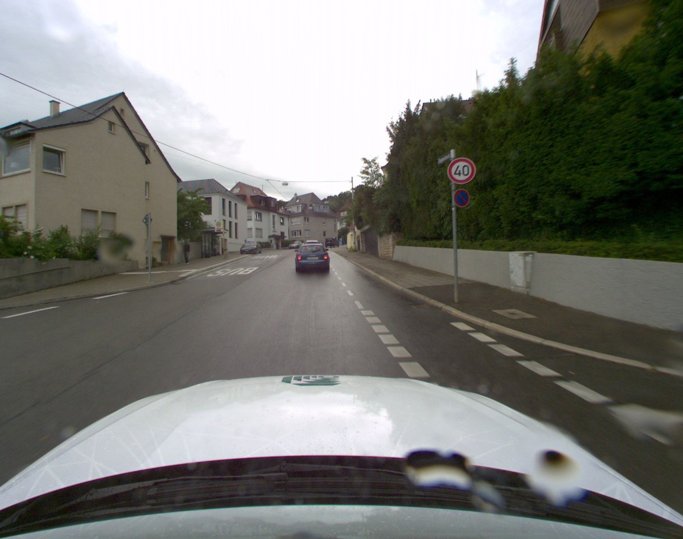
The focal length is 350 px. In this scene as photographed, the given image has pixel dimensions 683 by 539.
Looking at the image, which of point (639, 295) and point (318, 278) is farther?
point (318, 278)

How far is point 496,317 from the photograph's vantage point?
273 inches

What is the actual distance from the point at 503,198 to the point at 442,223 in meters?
5.11

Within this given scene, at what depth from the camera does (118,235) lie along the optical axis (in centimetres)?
1956

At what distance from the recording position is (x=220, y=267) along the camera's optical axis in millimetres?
22055

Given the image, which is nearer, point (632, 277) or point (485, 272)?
point (632, 277)

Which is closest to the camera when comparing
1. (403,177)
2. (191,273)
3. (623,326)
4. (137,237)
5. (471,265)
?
(623,326)

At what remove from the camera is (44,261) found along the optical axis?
1329cm

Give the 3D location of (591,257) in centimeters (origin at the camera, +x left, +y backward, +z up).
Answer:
(-470, -721, 27)

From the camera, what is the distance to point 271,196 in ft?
219

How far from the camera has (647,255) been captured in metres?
6.71

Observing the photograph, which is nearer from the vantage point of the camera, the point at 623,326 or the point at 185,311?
the point at 623,326

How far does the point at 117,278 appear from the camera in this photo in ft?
52.5

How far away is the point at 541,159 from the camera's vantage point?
8469 millimetres

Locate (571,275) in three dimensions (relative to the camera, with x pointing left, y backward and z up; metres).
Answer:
(-4.56, -7.62, -0.08)

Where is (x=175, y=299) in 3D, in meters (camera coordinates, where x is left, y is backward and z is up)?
(4.75, -9.65, -0.84)

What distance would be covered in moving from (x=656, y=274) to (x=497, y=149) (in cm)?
493

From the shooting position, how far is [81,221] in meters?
17.6

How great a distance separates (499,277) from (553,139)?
149 inches

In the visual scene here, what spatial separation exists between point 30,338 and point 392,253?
19.2 meters

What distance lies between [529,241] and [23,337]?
441 inches

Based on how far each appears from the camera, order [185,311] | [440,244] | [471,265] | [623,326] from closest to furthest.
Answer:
[623,326] → [185,311] → [471,265] → [440,244]

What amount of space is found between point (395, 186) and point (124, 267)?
16387 mm
